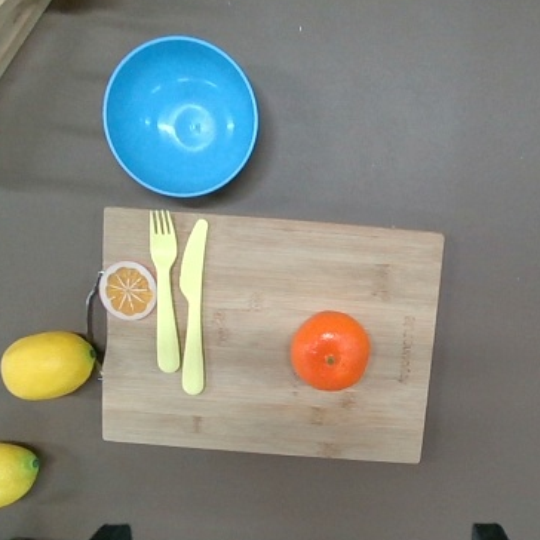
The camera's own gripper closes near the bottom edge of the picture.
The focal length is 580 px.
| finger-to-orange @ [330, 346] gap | 36 centimeters |
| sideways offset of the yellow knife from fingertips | left: 13 centimeters |
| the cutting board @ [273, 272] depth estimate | 56 centimeters |
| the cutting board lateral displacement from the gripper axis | left: 6 centimeters |
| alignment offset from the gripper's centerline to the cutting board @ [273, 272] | left: 6 centimeters, then up: 7 centimeters |
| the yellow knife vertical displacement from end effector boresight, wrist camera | up: 8 centimeters |
